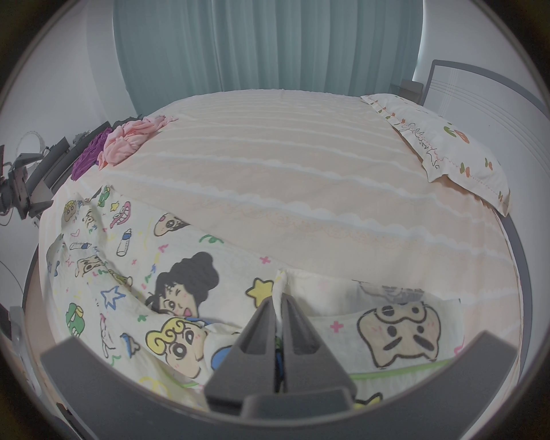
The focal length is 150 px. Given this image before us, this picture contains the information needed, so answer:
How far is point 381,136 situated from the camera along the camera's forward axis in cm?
29.3

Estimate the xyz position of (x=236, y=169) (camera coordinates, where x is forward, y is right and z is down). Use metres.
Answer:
(0.206, -0.057, -0.075)

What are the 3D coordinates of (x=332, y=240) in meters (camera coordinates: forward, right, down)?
(0.132, 0.053, 0.018)

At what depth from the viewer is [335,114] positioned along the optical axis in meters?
0.388

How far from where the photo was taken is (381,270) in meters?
0.113

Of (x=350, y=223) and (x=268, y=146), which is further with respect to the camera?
(x=268, y=146)

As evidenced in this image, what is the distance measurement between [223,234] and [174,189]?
0.381ft

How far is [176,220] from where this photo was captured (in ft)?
0.480

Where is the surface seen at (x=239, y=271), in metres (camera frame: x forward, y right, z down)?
(0.113, -0.028, 0.040)

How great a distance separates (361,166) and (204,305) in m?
0.268

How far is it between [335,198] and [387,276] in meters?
0.100

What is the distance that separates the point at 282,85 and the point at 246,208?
1403 millimetres

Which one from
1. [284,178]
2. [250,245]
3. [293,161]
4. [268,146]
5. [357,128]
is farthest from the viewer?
[357,128]

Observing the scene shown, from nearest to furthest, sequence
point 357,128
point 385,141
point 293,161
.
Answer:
point 293,161 < point 385,141 < point 357,128

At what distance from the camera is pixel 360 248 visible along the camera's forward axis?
4.98 inches

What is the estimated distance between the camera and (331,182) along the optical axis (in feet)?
0.603

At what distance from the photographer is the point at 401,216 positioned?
14.7 cm

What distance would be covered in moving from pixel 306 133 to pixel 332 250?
26.2cm

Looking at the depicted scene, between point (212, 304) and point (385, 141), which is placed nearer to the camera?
point (212, 304)

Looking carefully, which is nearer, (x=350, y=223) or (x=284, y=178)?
(x=350, y=223)

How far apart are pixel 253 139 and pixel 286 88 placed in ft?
3.983

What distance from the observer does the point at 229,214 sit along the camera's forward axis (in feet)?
0.504

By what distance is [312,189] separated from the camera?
176mm
